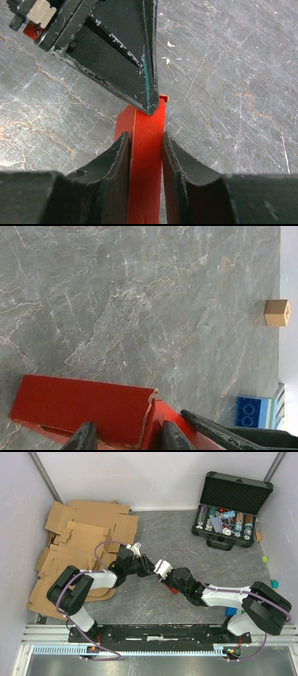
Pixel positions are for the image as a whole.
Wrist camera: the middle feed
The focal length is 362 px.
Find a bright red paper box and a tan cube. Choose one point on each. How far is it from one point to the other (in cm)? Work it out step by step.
Bright red paper box: at (73, 402), depth ≈ 16.3 cm
Tan cube: at (276, 313), depth ≈ 54.6 cm
Difference across the image ≈ 27.1 cm
Depth difference = 54.6 − 16.3 = 38.3 cm
Distance = √(difference across the image² + depth difference²) = √(27.1² + 38.3²) = 46.9 cm
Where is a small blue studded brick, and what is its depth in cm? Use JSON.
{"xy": [250, 411], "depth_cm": 48.5}
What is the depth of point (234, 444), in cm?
15.9
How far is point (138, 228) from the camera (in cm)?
25.8
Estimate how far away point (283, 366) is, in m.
0.700
